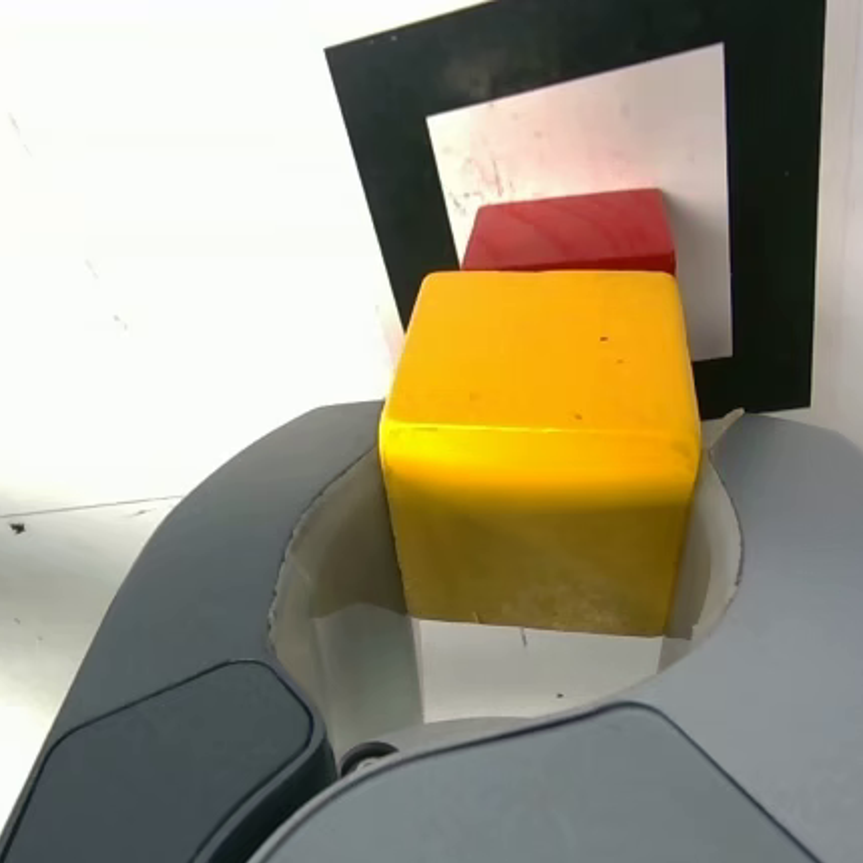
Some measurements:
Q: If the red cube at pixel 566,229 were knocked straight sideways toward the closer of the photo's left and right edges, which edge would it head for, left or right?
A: Right.
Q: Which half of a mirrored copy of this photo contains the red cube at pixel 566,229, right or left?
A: Left.
